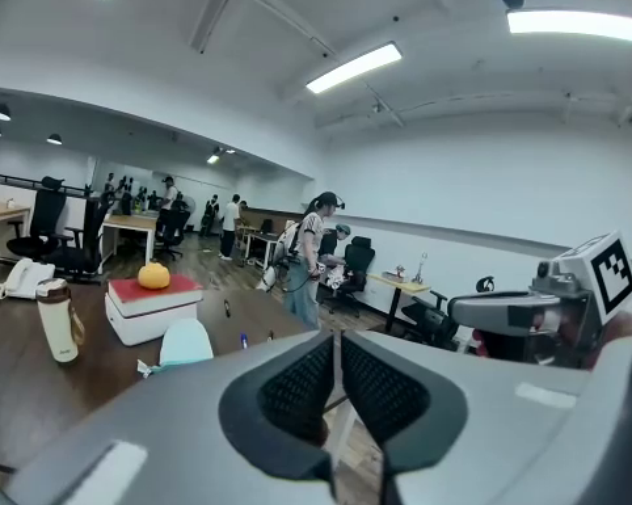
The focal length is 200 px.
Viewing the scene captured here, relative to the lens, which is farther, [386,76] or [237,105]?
[237,105]

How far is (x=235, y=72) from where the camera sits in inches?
90.41

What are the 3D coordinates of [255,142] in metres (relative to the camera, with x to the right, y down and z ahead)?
(-1.032, -1.777, 2.898)

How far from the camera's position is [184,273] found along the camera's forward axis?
3.037 metres

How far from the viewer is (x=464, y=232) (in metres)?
2.012

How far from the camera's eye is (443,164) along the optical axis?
211.7 centimetres

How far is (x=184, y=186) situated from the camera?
5092mm

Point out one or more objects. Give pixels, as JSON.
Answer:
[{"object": "cup", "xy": [55, 319]}]

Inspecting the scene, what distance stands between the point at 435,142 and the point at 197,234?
648.5cm

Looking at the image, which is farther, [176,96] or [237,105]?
[237,105]

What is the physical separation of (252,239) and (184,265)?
1880 mm

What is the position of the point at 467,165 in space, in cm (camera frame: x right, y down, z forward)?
(188.4, -107.1, 189.6)

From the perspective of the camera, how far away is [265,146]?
301.7cm

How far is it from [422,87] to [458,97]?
0.482 m

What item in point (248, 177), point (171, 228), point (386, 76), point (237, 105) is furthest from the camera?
point (248, 177)

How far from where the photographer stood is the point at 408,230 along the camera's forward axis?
2553 millimetres

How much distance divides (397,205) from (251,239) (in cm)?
369.1

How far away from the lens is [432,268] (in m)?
2.304
